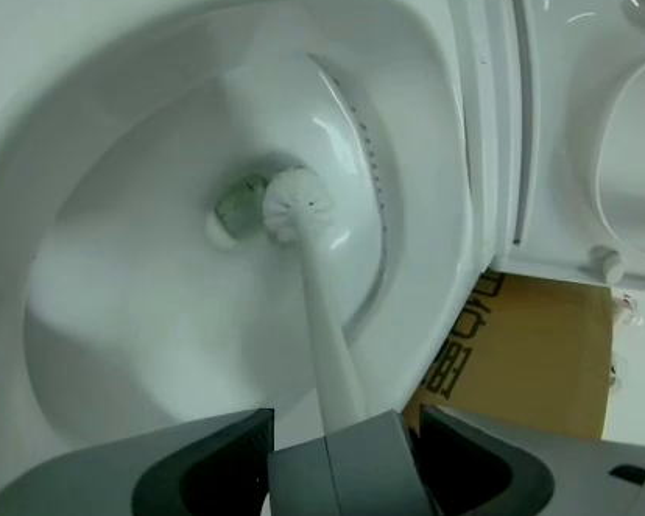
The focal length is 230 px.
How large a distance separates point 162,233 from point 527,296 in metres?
0.509

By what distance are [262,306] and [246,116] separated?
0.228 meters

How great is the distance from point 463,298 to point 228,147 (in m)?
0.339

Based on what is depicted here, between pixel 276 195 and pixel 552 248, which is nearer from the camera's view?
pixel 276 195

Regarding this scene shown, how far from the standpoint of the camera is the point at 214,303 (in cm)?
29.4

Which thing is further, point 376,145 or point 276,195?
point 376,145

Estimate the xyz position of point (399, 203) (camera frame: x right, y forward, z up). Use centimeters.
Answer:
(9.3, 27.9, 6.9)

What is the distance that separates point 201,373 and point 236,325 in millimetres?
74

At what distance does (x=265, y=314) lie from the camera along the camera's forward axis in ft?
1.023

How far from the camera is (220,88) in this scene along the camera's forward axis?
0.571 feet

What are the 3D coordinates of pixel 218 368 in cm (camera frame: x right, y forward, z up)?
(-12.5, 25.0, -12.6)

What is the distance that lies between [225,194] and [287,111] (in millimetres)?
158

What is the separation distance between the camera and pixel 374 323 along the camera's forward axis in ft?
0.871

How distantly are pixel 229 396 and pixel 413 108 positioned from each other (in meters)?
0.348

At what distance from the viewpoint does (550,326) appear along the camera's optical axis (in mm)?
233

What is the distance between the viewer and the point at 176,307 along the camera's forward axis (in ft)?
0.843

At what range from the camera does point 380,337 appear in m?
0.246

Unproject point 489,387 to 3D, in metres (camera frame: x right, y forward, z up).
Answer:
(0.201, 0.214, -0.153)

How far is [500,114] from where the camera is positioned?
0.579 feet

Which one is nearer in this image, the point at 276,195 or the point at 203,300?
the point at 276,195

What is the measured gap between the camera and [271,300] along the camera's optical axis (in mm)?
324
